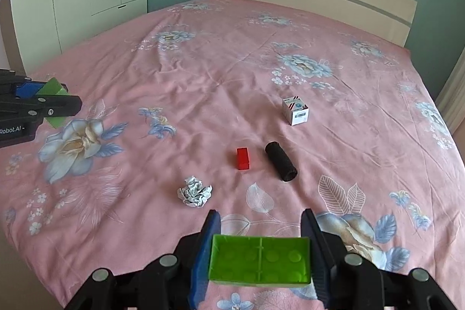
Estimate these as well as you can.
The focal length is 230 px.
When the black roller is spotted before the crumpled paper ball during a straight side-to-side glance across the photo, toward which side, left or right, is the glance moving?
Left
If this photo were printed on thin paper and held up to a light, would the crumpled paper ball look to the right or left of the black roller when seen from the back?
Right
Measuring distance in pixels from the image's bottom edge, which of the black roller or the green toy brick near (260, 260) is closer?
The green toy brick
